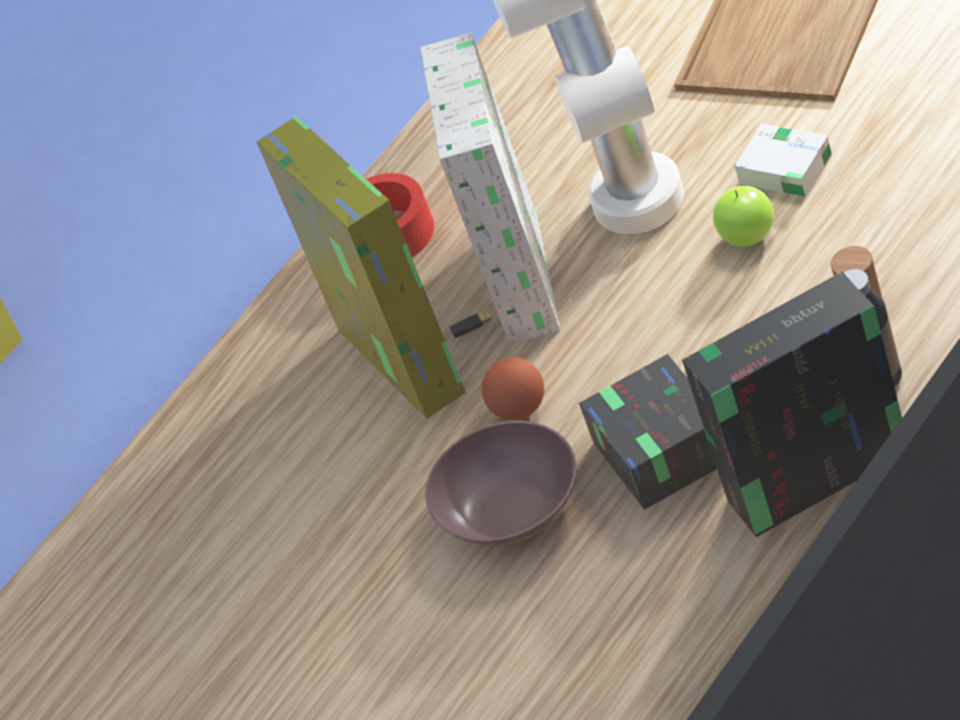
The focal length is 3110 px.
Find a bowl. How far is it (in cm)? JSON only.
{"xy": [501, 483], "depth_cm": 323.7}
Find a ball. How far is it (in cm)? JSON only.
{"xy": [512, 388], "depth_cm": 325.1}
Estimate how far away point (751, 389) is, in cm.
297.1
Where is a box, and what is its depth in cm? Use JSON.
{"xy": [650, 431], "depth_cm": 314.9}
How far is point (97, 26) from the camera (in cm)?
517.7
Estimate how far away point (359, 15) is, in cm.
501.0
